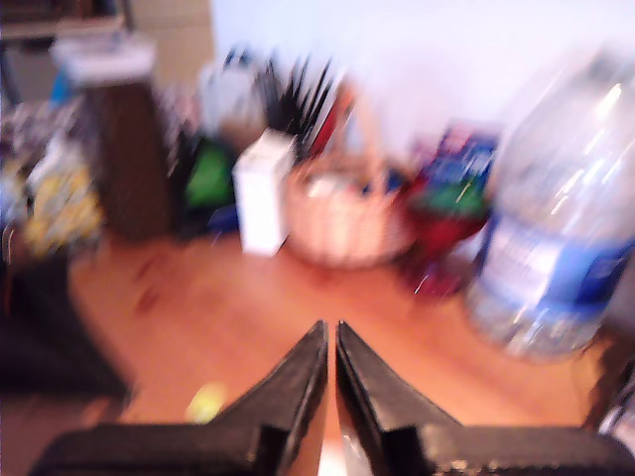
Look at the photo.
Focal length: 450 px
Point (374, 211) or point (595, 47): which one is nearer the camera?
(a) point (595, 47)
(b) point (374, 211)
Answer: a
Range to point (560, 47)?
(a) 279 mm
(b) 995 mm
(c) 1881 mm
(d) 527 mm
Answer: d
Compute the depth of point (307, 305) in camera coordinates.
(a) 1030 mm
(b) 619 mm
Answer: b
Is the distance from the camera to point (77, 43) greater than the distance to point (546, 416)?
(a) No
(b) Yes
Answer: b
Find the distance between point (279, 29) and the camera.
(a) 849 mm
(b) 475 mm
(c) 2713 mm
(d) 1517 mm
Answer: a
